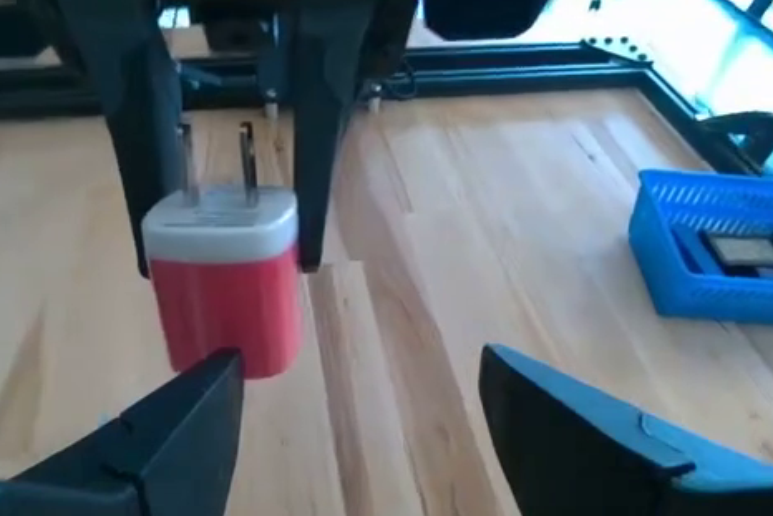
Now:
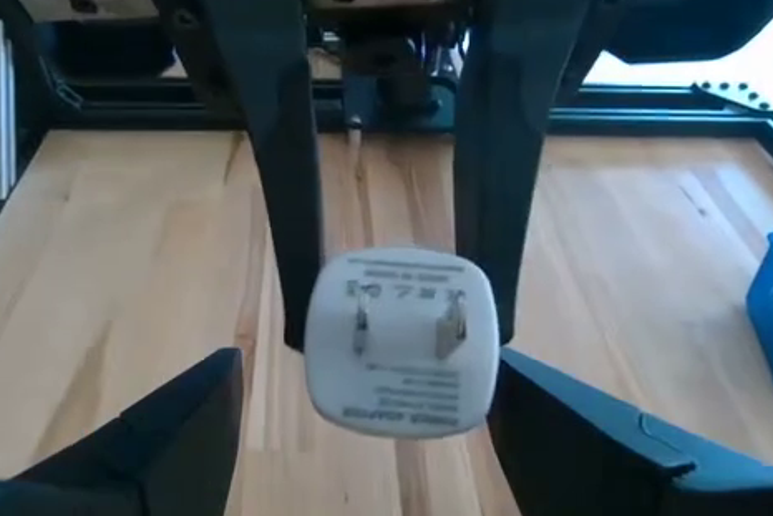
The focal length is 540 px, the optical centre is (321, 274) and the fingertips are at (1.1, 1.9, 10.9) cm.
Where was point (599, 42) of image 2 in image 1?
[401, 24]
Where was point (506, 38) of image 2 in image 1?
[313, 22]
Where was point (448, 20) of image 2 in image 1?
[287, 4]
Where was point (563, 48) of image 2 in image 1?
[357, 31]
